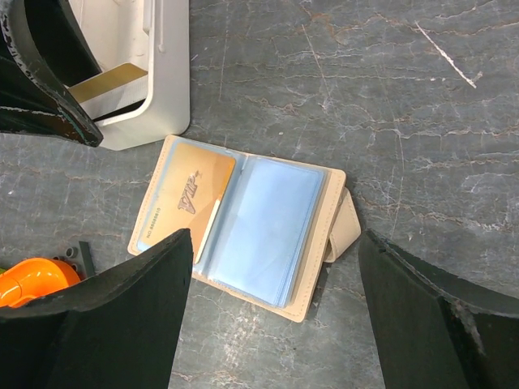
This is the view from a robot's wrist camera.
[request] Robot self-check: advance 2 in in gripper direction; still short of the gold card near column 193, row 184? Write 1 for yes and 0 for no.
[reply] 1
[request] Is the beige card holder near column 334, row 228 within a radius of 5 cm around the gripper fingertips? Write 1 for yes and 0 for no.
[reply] 0
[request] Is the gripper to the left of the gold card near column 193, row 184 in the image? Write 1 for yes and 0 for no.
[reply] 0
